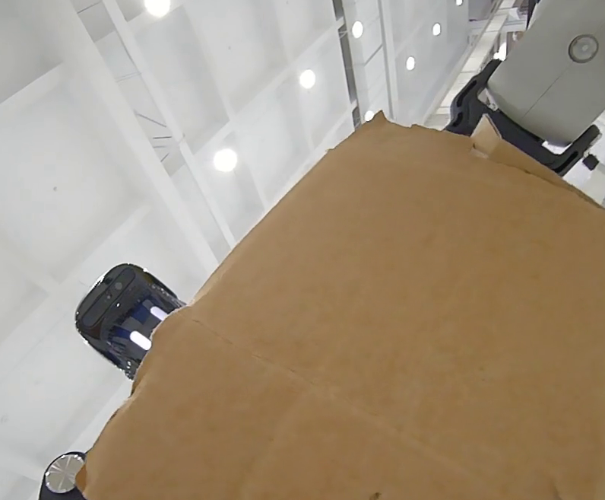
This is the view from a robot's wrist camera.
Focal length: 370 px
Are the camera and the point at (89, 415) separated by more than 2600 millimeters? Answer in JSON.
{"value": true}

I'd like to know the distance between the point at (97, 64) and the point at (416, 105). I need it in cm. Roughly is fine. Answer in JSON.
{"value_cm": 502}

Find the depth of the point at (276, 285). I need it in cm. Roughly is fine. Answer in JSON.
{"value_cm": 8}

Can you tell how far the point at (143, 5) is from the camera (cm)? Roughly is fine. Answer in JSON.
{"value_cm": 343}

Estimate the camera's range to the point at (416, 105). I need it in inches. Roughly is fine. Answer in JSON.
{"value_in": 256}

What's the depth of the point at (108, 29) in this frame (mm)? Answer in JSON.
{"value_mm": 3221}

